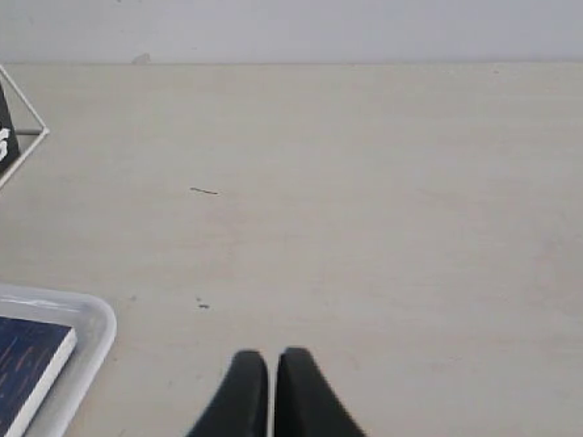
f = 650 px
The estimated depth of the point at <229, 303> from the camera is 36.5 centimetres.
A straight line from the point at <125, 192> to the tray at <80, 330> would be 14.2 centimetres long.
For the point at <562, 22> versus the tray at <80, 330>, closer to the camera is the tray at <80, 330>.
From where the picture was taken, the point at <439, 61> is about 61.4 centimetres away.
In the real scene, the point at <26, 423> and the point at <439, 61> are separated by 47.9 centimetres, point to point.
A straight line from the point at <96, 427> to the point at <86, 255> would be 13.7 centimetres long.
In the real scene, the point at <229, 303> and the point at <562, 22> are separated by 41.8 centimetres, point to point.
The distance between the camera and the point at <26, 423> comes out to 28.8 centimetres.
